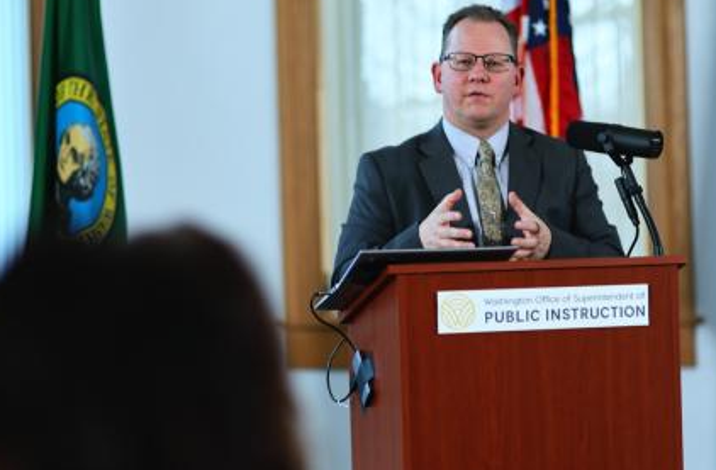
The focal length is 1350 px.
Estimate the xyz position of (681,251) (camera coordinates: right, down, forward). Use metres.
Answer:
(1.44, 0.08, 5.97)

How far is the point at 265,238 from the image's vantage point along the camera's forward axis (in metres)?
6.27

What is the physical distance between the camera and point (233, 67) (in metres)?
6.31

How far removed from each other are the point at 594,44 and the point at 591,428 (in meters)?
3.23

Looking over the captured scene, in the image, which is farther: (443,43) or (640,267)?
(443,43)

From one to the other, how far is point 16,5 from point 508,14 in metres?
2.23

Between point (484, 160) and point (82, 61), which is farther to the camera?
point (82, 61)

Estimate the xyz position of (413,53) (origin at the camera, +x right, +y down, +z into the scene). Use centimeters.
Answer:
(25, -84, 624)

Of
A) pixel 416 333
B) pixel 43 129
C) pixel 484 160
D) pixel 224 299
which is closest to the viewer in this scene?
pixel 224 299

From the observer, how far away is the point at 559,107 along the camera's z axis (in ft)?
17.9

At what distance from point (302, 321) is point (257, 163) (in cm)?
76

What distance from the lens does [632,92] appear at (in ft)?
19.8

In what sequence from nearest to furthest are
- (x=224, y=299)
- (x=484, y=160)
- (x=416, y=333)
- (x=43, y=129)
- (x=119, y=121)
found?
(x=224, y=299) → (x=416, y=333) → (x=484, y=160) → (x=43, y=129) → (x=119, y=121)

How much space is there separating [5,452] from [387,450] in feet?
7.52

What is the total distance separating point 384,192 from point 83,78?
1807 mm

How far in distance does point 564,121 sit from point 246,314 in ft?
14.7

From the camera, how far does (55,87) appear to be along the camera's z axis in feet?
17.8

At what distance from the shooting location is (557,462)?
315cm

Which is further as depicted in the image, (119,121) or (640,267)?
(119,121)

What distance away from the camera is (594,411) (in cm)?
318

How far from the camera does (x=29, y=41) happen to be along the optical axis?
20.2 feet

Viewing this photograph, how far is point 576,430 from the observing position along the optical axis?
317 centimetres

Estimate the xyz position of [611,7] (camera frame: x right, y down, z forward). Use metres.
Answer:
(1.15, -1.03, 6.08)
